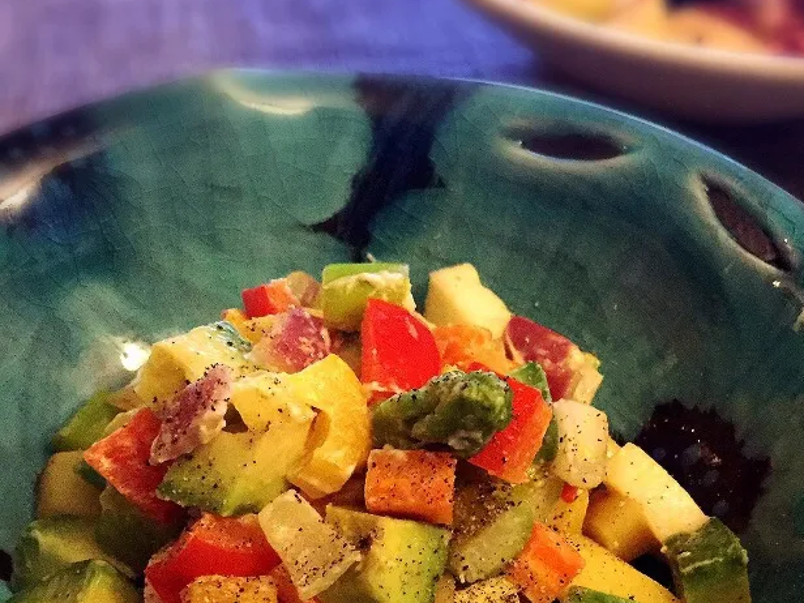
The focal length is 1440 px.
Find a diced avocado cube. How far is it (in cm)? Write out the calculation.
Pixel: (236, 470)
Opposite edges: (161, 497), (304, 444)
Size in the image = sqrt((304 - 161)^2 + (497 - 444)^2) = 153 px
Actual size: about 2.2 cm
Distance from the camera = focal length * actual size / size in the image = 1440 * 2.2 / 153 = 20.7 cm
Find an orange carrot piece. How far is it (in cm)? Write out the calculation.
Pixel: (411, 484)
Opposite edges: (367, 475), (453, 494)
Size in the image = sqrt((453 - 367)^2 + (494 - 475)^2) = 88 px
Actual size: about 1.2 cm
Distance from the camera = focal length * actual size / size in the image = 1440 * 1.2 / 88 = 19.6 cm
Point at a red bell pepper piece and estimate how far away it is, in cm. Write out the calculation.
Pixel: (210, 556)
Opposite edges: (146, 581), (264, 535)
Size in the image = sqrt((264 - 146)^2 + (581 - 535)^2) = 127 px
Actual size: about 1.8 cm
Distance from the camera = focal length * actual size / size in the image = 1440 * 1.8 / 127 = 20.4 cm
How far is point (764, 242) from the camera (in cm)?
23.1
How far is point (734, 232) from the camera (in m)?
0.235
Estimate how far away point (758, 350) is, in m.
0.230
